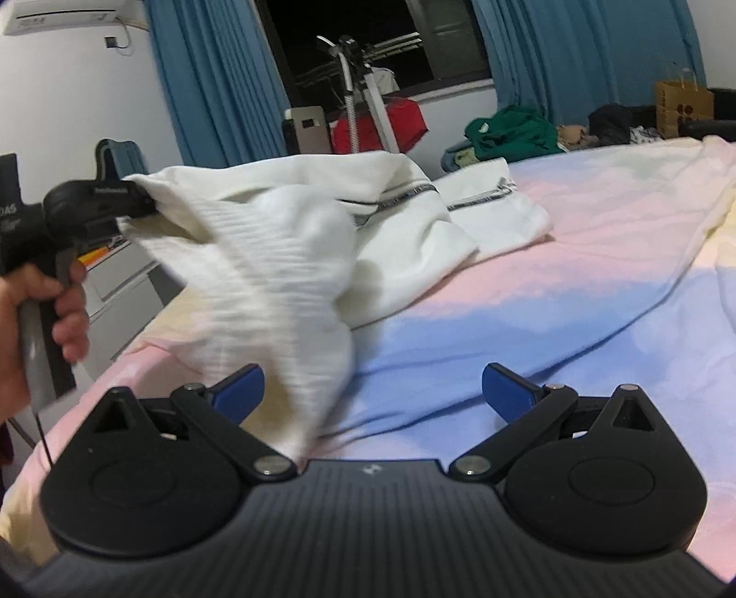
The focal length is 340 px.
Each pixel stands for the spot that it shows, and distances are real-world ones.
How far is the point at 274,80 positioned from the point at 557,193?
1846 millimetres

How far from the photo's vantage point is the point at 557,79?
131.7cm

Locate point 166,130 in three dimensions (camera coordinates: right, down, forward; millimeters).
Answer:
(-1441, -1084, 1868)

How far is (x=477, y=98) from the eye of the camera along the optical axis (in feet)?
5.118

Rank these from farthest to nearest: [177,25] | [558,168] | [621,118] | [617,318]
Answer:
[177,25] > [621,118] > [558,168] > [617,318]

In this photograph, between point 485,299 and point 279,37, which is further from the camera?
point 279,37

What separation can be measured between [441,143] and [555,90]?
70.4 cm

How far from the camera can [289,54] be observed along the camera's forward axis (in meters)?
1.810

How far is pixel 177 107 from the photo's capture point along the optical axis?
1.829 meters

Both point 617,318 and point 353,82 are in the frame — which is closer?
point 617,318

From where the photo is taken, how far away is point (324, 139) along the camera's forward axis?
1.306 meters

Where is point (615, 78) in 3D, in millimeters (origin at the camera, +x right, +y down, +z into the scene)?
(1256, -1086, 1186)

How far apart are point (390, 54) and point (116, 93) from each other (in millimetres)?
1800

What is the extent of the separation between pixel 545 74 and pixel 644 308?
1.671 metres

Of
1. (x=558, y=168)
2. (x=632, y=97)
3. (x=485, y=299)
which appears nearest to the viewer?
(x=485, y=299)

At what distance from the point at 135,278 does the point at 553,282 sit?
4.871 ft

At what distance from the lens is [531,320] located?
0.915ft

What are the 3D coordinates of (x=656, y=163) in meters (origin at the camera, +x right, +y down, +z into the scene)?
(0.532, -0.232, 0.448)

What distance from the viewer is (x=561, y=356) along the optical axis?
22.1 centimetres

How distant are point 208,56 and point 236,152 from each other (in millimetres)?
709

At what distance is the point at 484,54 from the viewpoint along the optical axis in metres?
1.507

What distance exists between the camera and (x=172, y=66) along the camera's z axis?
1.683 meters
